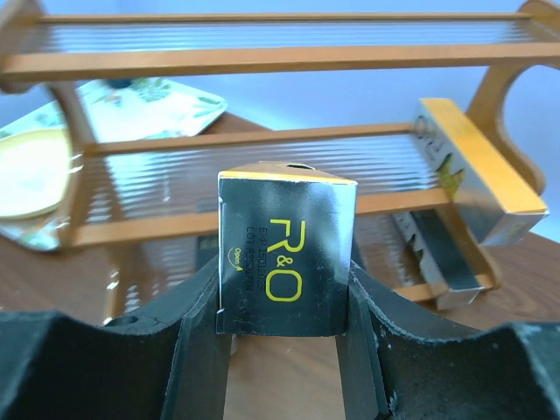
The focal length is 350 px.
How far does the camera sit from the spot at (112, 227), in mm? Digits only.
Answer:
305
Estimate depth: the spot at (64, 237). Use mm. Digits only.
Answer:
286
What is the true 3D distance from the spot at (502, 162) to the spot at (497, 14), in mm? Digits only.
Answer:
160
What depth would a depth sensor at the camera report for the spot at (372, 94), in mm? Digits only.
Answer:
580
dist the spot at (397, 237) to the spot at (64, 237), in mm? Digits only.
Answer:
416
